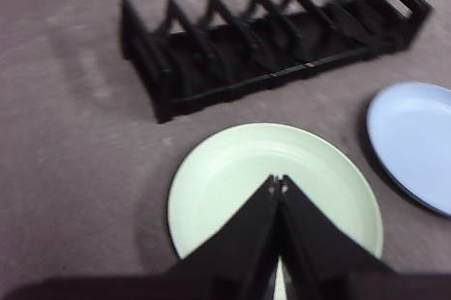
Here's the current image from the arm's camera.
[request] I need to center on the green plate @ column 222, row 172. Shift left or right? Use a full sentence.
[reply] The green plate @ column 222, row 172 lies to the gripper's left.
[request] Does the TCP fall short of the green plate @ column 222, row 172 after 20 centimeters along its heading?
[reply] yes
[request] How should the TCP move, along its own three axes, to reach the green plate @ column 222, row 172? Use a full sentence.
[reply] You'd move 5.6 centimeters left, 15.1 centimeters down and 27.4 centimeters forward.
